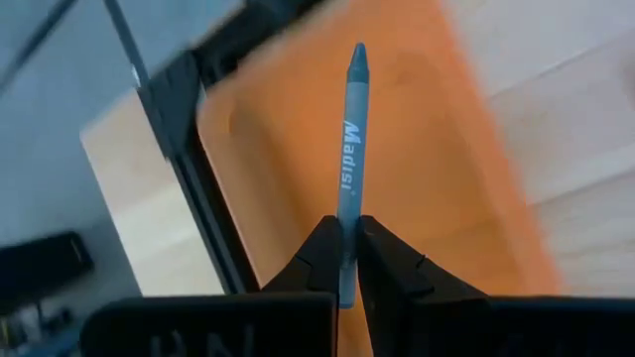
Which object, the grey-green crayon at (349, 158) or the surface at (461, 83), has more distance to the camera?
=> The surface at (461, 83).
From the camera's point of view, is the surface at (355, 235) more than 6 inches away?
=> No.
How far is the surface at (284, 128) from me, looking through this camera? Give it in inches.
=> 8.3 inches.
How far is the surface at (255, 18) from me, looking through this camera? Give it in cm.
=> 19.8 centimeters.
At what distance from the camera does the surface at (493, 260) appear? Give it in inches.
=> 7.0 inches.
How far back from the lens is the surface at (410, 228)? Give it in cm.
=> 19.3 centimeters.
